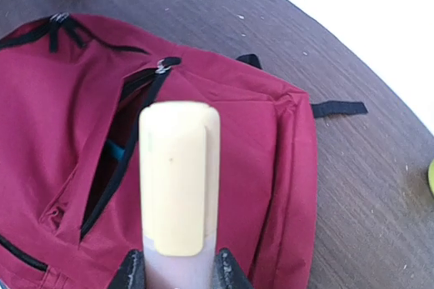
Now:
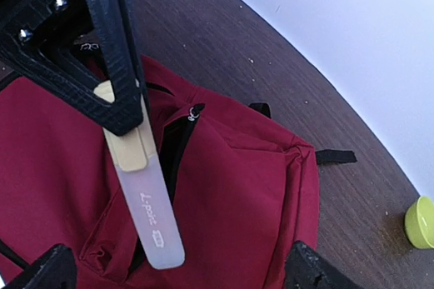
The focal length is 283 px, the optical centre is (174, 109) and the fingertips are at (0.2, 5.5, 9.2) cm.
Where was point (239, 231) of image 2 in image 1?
[222, 188]
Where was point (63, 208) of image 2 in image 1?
[27, 172]
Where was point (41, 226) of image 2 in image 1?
[5, 191]
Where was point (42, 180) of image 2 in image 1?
[9, 146]
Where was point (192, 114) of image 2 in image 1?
[160, 66]
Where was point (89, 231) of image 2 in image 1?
[53, 194]
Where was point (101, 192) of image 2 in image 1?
[67, 155]
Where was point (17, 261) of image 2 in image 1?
out of view
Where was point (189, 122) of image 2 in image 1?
[157, 75]
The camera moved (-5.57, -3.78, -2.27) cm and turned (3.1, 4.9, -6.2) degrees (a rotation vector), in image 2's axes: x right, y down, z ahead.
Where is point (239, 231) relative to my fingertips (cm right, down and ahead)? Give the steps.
In image 1: (222, 188)
Lens distortion: too large to triangulate
Estimated depth ~ 27.4 cm
Right of the camera ~ 6.8 cm
Down from the camera ~ 12.8 cm
From the fingertips = (right, down, depth) - fingertips = (6.8, 12.8, 27.4) - (0.2, 5.5, 9.2) = (6.6, 7.3, 18.2) cm
If I closed now, would that point be between the fingertips? no
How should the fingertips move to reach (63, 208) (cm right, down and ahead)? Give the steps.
In image 1: (27, 172)
Lens distortion: too large to triangulate
Estimated depth ~ 23.5 cm
Right of the camera ~ -10.2 cm
Down from the camera ~ 9.1 cm
From the fingertips = (right, down, depth) - fingertips = (-10.2, 9.1, 23.5) - (0.2, 5.5, 9.2) = (-10.4, 3.6, 14.3) cm
If I closed now, would that point be between the fingertips? no
